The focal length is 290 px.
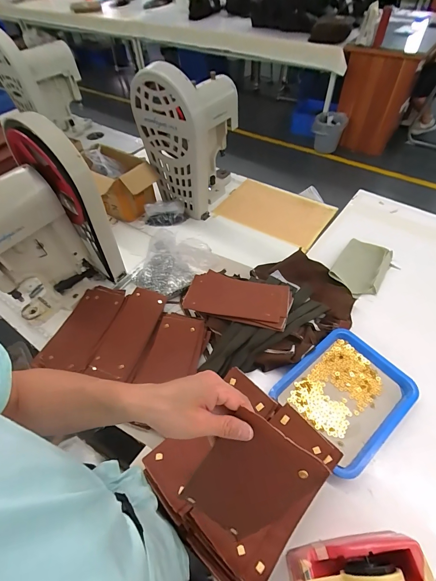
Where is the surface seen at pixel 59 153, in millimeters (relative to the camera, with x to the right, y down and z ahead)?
(-324, -280, 598)

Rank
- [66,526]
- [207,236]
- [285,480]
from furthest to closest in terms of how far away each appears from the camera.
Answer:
[207,236]
[285,480]
[66,526]

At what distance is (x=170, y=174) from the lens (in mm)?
998

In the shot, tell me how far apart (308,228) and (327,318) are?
1.228 ft

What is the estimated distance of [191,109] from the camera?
0.817 m

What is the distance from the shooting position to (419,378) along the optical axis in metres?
0.690

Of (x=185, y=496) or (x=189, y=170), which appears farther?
(x=189, y=170)

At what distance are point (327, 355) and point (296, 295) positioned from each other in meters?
0.180

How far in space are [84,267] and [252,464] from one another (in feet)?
2.496

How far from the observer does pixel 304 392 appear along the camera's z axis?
673mm

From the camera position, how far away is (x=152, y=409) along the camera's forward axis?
0.317 m

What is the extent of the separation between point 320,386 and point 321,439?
6.26 inches

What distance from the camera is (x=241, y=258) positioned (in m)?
0.911

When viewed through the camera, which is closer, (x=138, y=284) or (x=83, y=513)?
(x=83, y=513)

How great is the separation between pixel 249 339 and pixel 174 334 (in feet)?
0.655

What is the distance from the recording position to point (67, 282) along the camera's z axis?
838 mm

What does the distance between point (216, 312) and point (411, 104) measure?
2.338 meters

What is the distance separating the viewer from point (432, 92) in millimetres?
2001

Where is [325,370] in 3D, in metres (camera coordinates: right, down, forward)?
(0.257, 0.192, 0.698)

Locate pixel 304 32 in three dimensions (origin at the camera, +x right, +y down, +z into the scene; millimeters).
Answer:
(599, -1796, 2030)

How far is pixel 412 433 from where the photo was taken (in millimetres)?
621

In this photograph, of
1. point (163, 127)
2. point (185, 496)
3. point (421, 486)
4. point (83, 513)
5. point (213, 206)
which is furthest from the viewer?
point (213, 206)

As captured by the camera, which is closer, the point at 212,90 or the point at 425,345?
the point at 425,345
